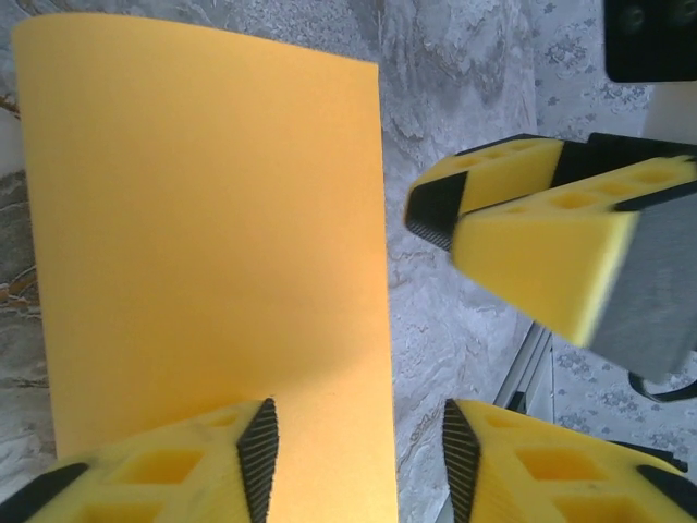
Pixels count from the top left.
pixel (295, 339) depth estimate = 118 mm
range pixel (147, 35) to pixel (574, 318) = 113 mm
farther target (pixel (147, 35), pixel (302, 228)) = pixel (302, 228)
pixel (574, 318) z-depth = 100 mm
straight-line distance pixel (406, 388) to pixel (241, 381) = 176 mm
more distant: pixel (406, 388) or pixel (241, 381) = pixel (406, 388)
